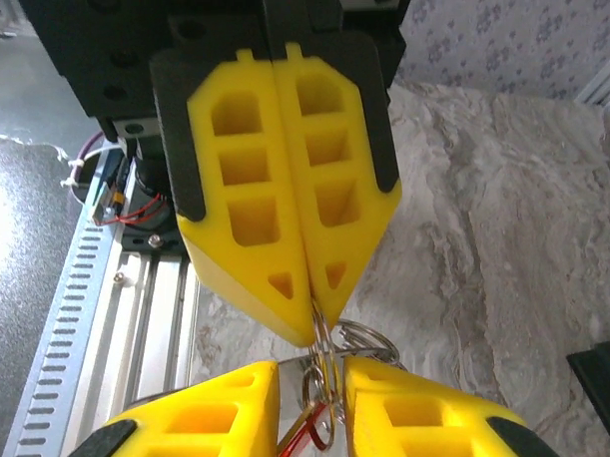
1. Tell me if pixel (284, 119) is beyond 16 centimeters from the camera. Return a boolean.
False
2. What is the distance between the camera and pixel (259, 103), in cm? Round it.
9
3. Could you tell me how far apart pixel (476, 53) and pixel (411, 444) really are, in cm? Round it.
78
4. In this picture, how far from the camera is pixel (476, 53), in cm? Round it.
69
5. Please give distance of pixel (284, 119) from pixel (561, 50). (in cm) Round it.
83
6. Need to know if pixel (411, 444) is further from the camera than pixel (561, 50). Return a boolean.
False
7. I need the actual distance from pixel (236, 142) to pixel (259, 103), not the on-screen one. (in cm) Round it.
1
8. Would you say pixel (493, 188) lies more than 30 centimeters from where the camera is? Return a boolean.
True
